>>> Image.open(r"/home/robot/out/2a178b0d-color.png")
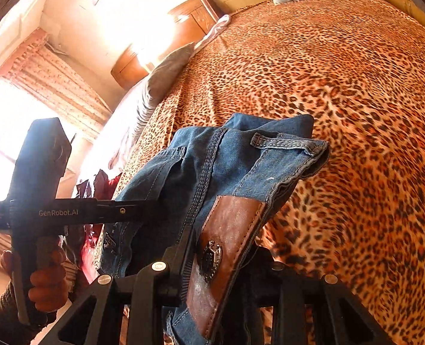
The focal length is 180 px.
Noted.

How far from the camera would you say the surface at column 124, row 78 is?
223.1 centimeters.
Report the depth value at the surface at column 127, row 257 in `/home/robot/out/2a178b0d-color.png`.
15.6 centimeters.
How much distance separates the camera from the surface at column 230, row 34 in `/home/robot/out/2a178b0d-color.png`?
75.1 centimeters.
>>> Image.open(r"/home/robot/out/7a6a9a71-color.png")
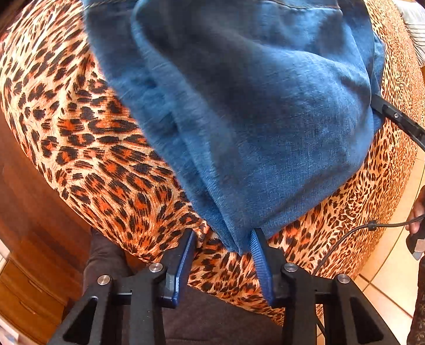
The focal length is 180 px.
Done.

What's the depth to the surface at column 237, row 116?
10.1 centimeters.
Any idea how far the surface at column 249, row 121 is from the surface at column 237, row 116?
0.9 centimeters.
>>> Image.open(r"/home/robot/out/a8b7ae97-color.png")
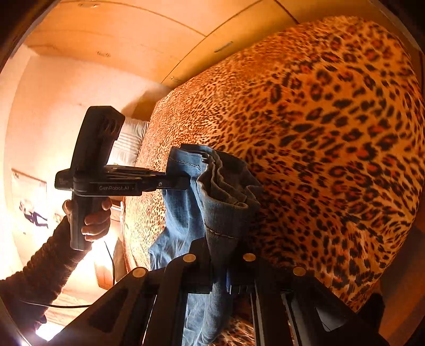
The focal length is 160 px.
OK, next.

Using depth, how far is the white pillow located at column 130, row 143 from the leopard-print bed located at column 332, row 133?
156.6 centimeters.
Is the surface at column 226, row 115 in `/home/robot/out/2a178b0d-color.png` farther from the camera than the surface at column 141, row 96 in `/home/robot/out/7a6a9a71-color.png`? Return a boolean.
True
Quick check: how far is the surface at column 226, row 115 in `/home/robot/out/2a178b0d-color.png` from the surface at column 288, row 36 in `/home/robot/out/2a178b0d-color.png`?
39.2 centimeters.
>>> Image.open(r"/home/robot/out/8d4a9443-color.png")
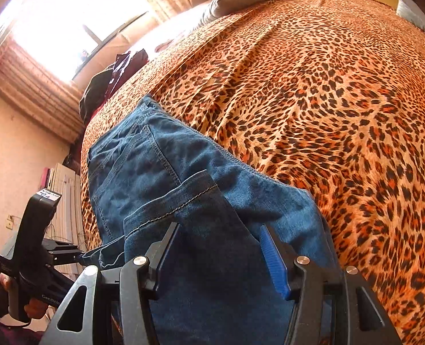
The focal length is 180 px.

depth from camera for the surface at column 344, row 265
11.2 centimeters.
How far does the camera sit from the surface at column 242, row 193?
15.5 centimeters.
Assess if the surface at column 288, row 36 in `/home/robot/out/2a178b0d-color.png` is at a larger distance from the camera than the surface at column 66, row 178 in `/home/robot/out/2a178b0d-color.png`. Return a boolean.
False
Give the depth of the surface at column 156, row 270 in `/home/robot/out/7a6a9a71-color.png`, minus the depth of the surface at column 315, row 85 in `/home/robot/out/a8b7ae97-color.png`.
-5.0 centimeters.
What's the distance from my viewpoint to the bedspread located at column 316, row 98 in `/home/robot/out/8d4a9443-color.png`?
19.2 centimeters.
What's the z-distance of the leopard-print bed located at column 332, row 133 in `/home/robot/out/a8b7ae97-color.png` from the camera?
10.7 centimeters.
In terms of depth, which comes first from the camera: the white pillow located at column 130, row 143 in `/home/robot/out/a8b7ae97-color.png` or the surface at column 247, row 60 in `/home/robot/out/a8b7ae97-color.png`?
The surface at column 247, row 60 in `/home/robot/out/a8b7ae97-color.png`.
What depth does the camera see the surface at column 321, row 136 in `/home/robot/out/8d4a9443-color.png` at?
16.9 centimeters.
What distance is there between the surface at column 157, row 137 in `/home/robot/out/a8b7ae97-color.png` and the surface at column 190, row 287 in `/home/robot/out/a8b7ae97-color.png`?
67.0 centimeters.
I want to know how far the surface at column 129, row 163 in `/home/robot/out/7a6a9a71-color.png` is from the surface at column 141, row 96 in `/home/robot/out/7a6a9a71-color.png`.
4.0 centimeters.
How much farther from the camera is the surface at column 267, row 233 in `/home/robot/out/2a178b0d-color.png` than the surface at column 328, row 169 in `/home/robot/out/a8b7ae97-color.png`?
12.6 centimeters.
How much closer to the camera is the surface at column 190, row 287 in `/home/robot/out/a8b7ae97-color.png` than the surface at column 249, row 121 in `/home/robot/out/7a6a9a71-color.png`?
3.6 centimeters.
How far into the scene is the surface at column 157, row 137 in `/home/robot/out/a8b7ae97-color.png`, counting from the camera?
64.7 centimeters.
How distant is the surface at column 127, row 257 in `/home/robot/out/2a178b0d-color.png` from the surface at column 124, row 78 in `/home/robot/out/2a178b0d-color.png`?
282.2 centimeters.
